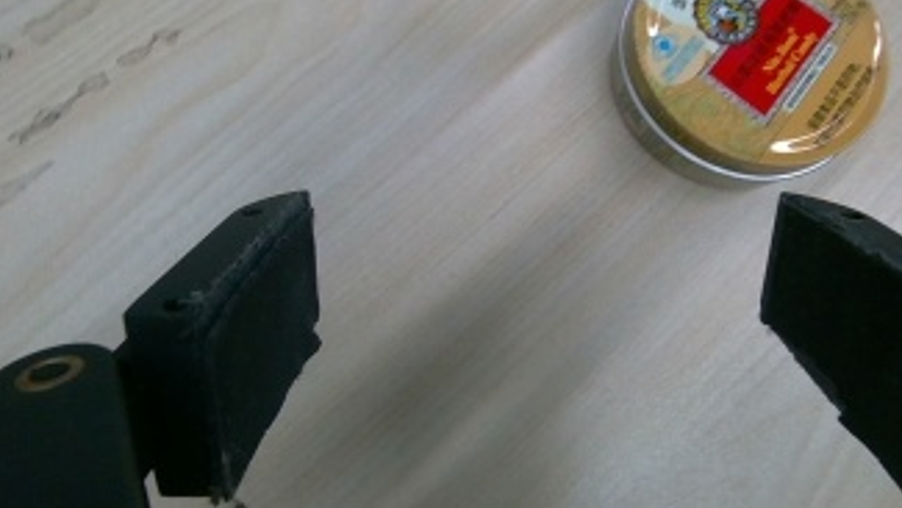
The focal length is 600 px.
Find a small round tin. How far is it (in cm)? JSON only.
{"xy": [750, 70], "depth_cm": 15.4}
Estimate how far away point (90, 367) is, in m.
0.06
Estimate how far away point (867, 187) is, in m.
0.17
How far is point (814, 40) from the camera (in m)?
0.16
